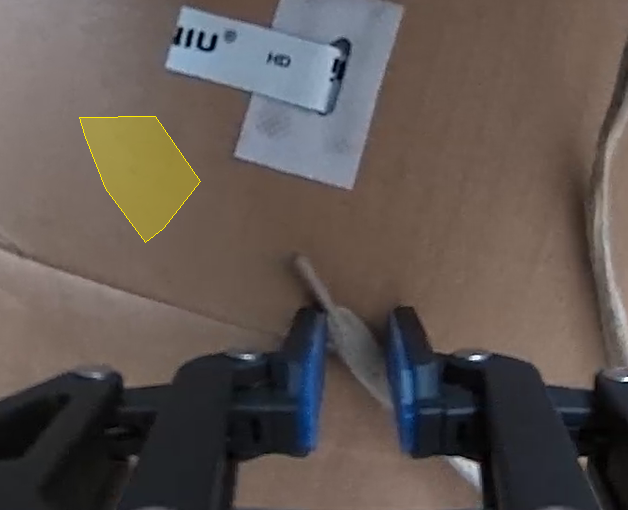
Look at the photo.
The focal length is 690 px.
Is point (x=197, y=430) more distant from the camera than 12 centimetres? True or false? false
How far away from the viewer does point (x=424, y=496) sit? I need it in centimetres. Close to 15.8 centimetres.
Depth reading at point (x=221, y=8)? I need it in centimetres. The depth is 13.6 centimetres.
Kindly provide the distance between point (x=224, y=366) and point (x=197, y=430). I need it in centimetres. Somewhere around 1.9 centimetres.
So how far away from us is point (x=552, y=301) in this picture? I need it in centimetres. Point (x=552, y=301) sits about 14.7 centimetres away.
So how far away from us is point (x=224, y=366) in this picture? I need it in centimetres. Somewhere near 9.7 centimetres.
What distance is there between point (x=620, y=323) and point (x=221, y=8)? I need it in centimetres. Close to 11.2 centimetres.
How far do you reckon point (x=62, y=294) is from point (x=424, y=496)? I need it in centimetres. Just about 9.6 centimetres.
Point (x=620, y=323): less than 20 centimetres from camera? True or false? true
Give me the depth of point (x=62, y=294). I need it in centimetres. The camera is 15.0 centimetres from point (x=62, y=294).
